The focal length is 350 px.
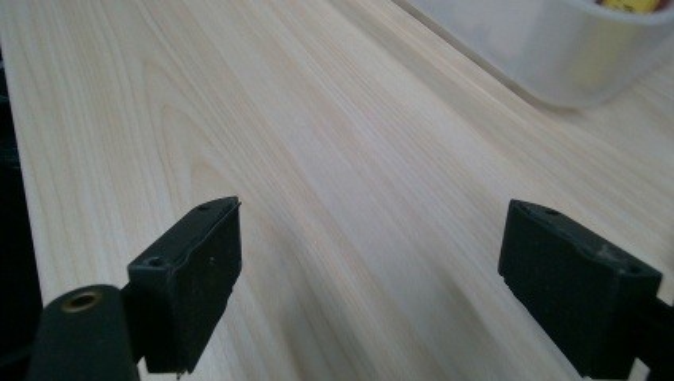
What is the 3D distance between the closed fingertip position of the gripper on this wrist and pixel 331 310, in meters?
0.035

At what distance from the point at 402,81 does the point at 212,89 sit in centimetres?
9.7

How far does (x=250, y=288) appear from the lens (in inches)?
4.88

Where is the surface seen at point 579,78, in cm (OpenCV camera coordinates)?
(9.5, -4.4, 13.4)

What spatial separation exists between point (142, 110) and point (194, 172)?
0.052 metres

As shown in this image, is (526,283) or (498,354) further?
(498,354)

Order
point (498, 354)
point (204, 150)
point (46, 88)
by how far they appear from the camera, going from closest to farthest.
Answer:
point (498, 354), point (204, 150), point (46, 88)

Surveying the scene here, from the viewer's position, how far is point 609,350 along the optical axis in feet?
0.203

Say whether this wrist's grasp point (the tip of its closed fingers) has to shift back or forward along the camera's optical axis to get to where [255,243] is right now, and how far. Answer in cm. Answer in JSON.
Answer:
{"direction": "forward", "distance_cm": 2.0}

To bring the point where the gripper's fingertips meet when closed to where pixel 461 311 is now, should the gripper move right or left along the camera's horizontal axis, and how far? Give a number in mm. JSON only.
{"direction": "right", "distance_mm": 33}

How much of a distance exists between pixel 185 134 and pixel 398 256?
0.112 m

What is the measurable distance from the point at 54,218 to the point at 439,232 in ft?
0.517

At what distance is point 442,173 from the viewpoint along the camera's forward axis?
0.468ft

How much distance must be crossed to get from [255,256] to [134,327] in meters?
0.066

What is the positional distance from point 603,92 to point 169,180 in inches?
7.29

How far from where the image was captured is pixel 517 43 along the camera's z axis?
0.142m

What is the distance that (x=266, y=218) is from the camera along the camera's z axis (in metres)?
0.137

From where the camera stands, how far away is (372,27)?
19.2 centimetres

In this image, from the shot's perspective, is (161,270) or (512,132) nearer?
(161,270)

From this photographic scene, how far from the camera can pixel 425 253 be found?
4.98 inches

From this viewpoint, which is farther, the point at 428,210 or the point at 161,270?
the point at 428,210

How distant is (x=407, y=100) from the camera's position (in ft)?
0.537

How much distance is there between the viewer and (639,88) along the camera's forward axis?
0.160 metres

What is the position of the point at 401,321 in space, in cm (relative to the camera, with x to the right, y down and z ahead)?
(2.2, 4.4, 11.5)

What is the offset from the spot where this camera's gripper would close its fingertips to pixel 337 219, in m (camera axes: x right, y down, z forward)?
(-0.008, 0.003, 0.023)

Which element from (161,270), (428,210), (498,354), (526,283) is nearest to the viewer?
(161,270)

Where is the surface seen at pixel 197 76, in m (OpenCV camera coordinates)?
(-0.073, -0.060, 0.181)
